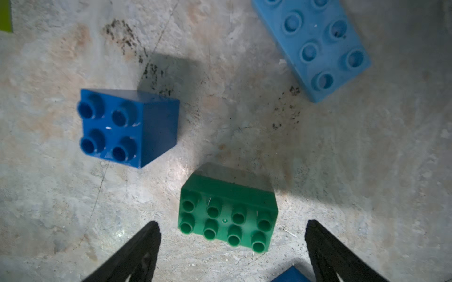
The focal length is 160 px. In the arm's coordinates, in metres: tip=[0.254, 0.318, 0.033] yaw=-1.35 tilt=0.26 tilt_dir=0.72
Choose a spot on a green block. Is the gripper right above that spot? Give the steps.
Green block: at (226, 212)
Spot straight below the gripper: (232, 224)
Offset right in the picture ≈ -0.004 m
Offset up in the picture ≈ 0.005 m
Picture right, in the arm's axes = (cos(yaw), sin(yaw)) = (cos(-1.35), sin(-1.35)) = (0.219, -0.976)
Picture up, in the arm's axes = (-sin(yaw), cos(yaw)) = (0.976, 0.219)
Move = offset right × picture right + offset up × picture up = -0.004 × (0.219, -0.976) + 0.005 × (0.976, 0.219) = (0.004, 0.005) m
Goal = tip + move = (0.254, 0.318) + (0.004, 0.005) = (0.258, 0.323) m
Distance to move = √(0.004² + 0.005²) = 0.006 m
Lined up (within 0.02 m)? 0.006 < 0.02, so yes
